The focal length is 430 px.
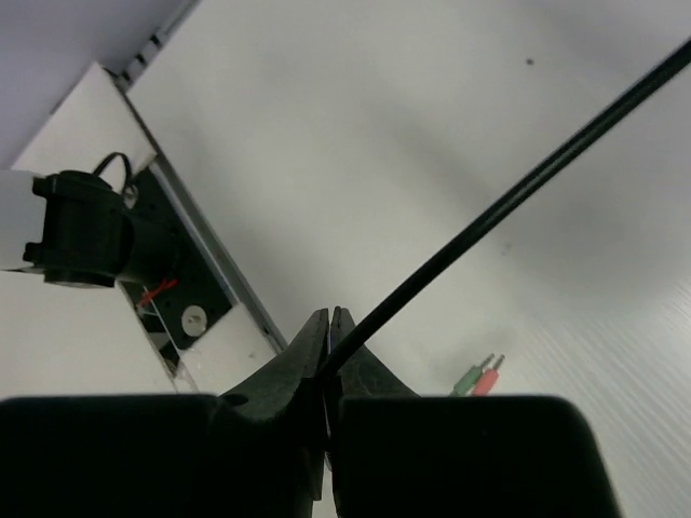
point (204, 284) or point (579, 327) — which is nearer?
point (579, 327)

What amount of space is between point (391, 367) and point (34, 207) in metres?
0.277

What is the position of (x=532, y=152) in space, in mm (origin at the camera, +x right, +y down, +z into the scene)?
(133, -79, 305)

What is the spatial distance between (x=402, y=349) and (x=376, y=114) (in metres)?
0.196

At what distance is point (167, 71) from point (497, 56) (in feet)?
1.183

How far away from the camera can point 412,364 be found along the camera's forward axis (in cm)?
32.2

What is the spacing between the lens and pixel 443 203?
0.328 metres

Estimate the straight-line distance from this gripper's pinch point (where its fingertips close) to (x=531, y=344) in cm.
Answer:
19.6

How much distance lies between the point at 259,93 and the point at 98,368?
1.122ft

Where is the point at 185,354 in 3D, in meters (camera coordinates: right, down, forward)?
(-0.157, 0.089, 0.410)

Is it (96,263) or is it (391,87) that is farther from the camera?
(391,87)

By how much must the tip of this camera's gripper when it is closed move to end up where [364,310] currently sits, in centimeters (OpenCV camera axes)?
(1.9, 1.9, 19.5)

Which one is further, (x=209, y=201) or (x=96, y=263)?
(x=209, y=201)

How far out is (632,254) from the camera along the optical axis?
0.272 m

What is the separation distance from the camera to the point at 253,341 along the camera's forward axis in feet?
1.245

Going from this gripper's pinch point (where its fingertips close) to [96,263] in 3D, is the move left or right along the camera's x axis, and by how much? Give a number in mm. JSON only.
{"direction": "left", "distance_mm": 184}

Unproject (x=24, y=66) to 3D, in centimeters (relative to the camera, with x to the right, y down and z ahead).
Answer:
(-38.1, -23.1, 49.7)

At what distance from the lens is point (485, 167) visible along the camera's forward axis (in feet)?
1.043

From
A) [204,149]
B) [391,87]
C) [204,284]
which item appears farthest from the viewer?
[204,149]

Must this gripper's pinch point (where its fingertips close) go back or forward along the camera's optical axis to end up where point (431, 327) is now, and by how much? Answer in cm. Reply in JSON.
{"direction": "forward", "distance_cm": 17.1}

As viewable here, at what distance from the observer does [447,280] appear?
32.0cm

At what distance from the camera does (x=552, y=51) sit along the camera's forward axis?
308 millimetres

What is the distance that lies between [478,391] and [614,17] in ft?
0.907

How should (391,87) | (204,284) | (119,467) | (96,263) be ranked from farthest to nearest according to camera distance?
(204,284) > (391,87) > (96,263) > (119,467)

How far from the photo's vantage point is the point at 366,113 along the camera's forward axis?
36.6cm

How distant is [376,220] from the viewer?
35.0 cm

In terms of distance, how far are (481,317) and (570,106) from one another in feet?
0.532
